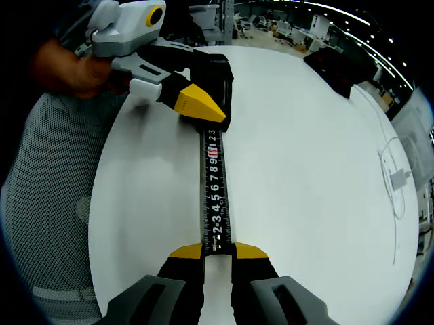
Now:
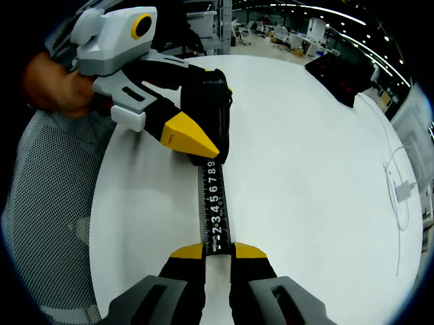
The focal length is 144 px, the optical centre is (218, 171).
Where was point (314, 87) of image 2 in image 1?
[312, 77]
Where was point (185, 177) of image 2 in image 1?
[188, 145]
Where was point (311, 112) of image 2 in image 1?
[307, 98]
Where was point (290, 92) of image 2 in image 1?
[288, 80]
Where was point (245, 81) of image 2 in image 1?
[245, 68]
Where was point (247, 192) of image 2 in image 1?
[245, 160]
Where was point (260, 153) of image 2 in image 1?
[258, 128]
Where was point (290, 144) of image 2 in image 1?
[286, 123]
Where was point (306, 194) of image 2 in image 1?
[301, 166]
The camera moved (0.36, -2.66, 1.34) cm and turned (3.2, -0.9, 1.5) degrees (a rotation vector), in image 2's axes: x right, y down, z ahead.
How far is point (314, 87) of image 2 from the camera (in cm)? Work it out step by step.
In image 1: (312, 77)
Lens distortion: too large to triangulate
Estimated depth ≈ 25.3 cm
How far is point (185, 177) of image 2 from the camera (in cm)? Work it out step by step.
In image 1: (188, 145)
Lens distortion: small
With the camera's turn undone = (188, 145) rotated by (-3.2, 0.9, -1.5) degrees = (190, 154)
Disparity in y = 154 - 177 = -23 px
Pixels from centre = 154 - 171 = -17 px
Depth = (focal length * move down - pixels from centre * move ahead) / disparity = (144 * (-2.66) - (-17) * 1.34) / (-23) = (-383.04 - (-22.78)) / (-23) = -360.26 / (-23) = 15.7 cm
